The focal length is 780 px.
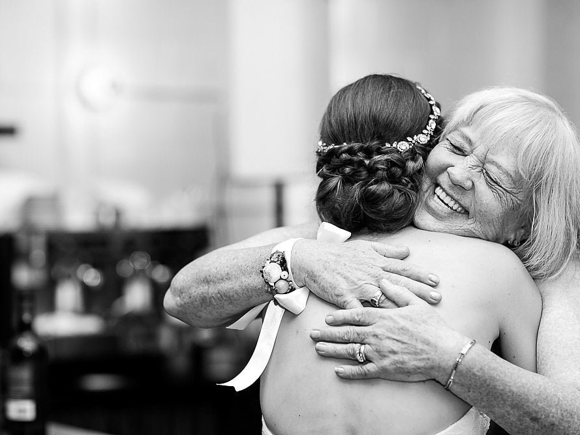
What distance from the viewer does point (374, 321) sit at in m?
1.37

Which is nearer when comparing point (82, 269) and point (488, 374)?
point (488, 374)

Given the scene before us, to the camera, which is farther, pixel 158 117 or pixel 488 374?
pixel 158 117

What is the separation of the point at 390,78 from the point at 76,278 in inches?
147

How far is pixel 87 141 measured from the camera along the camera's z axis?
6.18 metres

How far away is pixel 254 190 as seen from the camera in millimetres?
6064

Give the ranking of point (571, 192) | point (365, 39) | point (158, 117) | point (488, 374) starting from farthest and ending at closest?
point (158, 117) → point (365, 39) → point (571, 192) → point (488, 374)

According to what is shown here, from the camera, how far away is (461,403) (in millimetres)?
1377

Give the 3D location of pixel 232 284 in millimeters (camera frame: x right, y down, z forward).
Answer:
(-119, 138, 1621)

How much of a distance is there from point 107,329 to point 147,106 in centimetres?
227

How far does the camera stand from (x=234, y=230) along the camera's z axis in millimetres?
6170

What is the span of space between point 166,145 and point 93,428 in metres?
2.90

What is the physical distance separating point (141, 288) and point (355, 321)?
3.51m

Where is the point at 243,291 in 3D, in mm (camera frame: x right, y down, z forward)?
(-95, 152, 1600)

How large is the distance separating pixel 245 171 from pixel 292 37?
2.09 ft

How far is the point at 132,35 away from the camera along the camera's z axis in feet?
20.5

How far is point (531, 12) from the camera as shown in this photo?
4060 millimetres

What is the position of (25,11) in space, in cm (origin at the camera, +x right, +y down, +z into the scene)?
(-205, -160, 607)

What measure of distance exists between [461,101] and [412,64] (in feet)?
8.97

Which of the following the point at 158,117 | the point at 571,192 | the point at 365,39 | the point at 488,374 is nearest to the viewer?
the point at 488,374

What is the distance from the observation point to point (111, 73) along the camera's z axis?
6215 mm

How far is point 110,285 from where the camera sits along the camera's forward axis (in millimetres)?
4987
